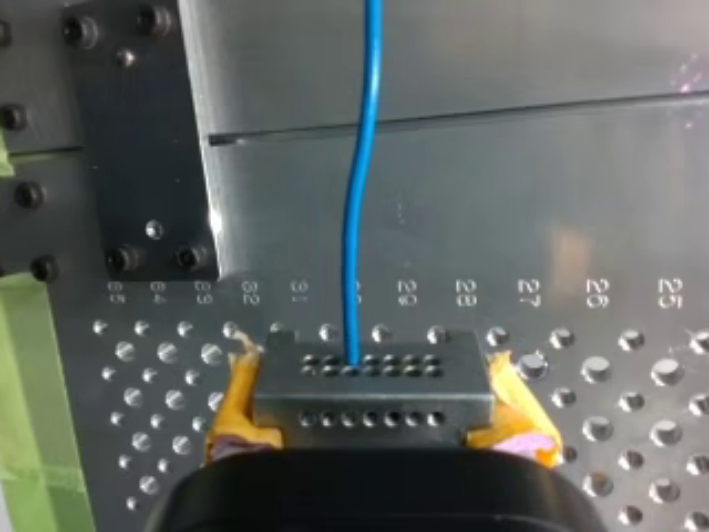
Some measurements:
1. does the camera sit more than 28 cm from the grey perforated block at pixel (375, 384)
A: No B: Yes
A
2. i need the depth for pixel (156, 471)
A: 28.0 cm B: 15.4 cm
A
3. Who's farther from the camera here, pixel (114, 213) or pixel (672, 209)?
A: pixel (672, 209) B: pixel (114, 213)
B
4. Who's closer to the camera, pixel (149, 313) or pixel (559, 349)?
A: pixel (149, 313) B: pixel (559, 349)
B
5. Say the depth of pixel (461, 280).
A: 33.1 cm B: 14.2 cm C: 21.7 cm D: 9.3 cm
C
